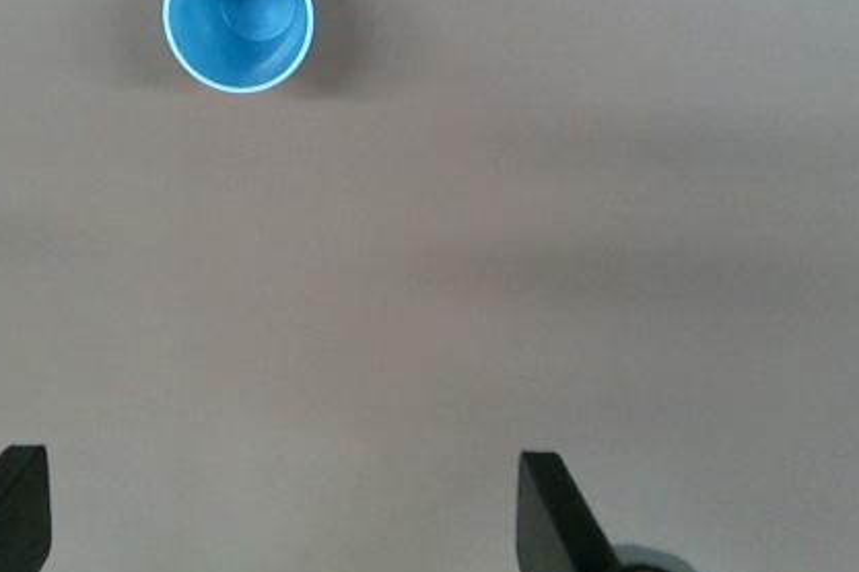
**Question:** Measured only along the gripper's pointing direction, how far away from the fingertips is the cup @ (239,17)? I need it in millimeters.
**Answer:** 367 millimeters

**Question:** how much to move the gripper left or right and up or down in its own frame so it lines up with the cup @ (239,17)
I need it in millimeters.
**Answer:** left: 52 millimeters; up: 122 millimeters

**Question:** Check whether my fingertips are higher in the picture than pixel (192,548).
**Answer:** yes

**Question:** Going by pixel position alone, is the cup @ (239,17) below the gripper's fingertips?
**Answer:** no

